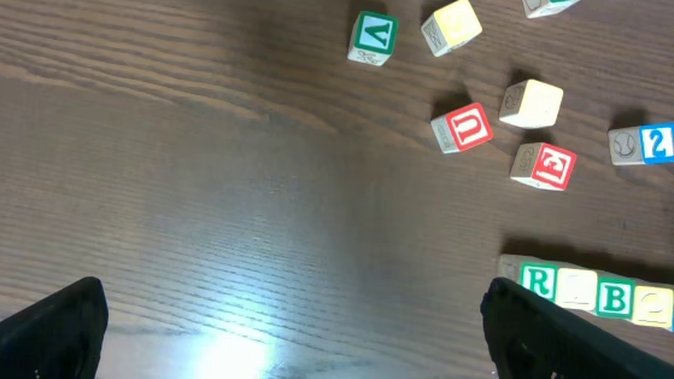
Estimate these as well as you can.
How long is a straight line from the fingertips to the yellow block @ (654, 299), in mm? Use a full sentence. From the fingertips, the distance to the yellow block @ (654, 299) comes to 351mm.
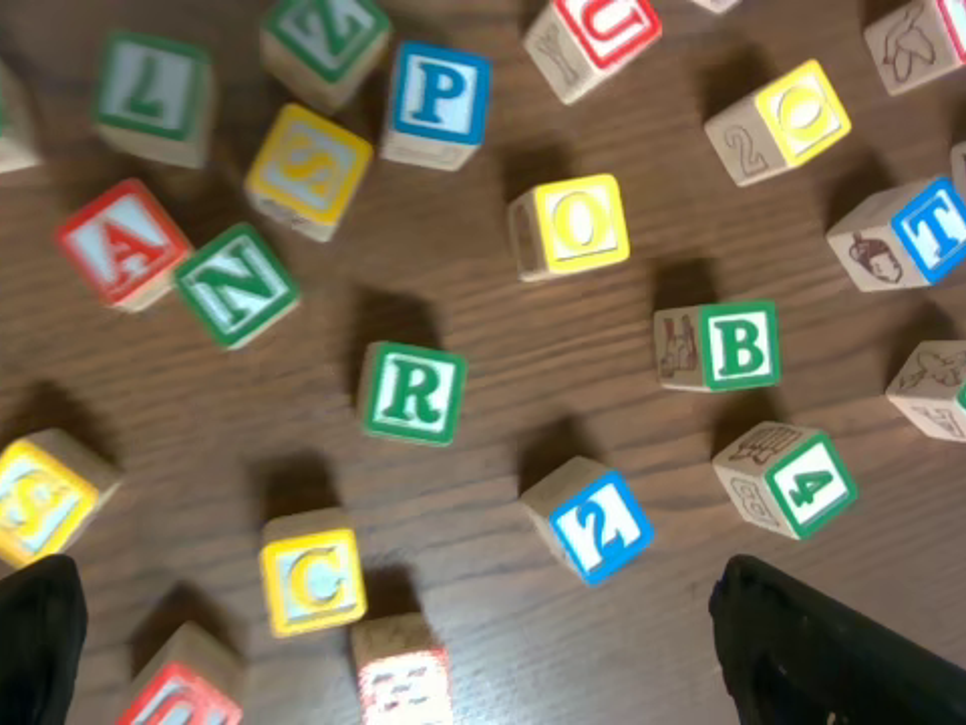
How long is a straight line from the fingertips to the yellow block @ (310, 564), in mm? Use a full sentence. From the fingertips, the distance to the yellow block @ (310, 564) comes to 117mm.
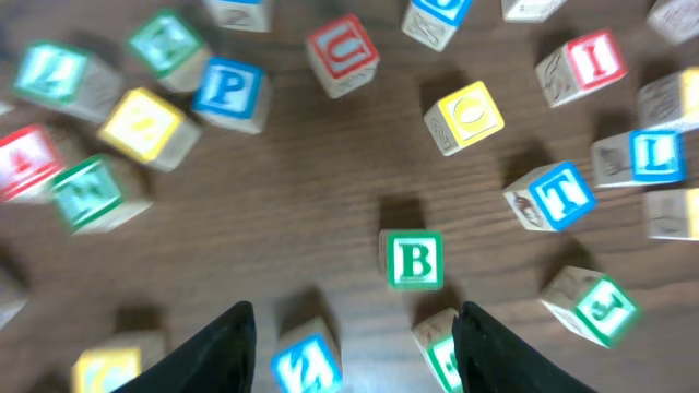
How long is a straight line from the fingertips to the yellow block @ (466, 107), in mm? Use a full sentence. From the fingertips, the distance to the yellow block @ (466, 107) comes to 147mm.
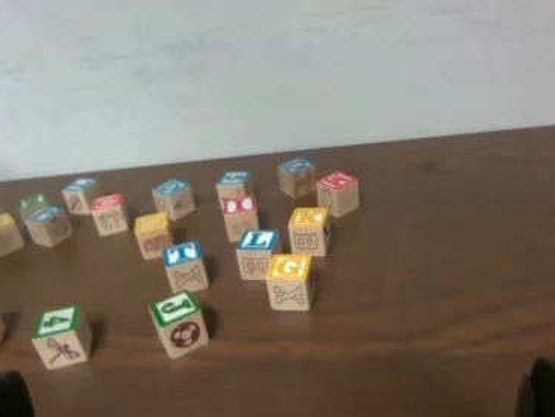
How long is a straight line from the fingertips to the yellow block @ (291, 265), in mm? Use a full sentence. From the fingertips, the distance to the yellow block @ (291, 265) comes to 261mm.
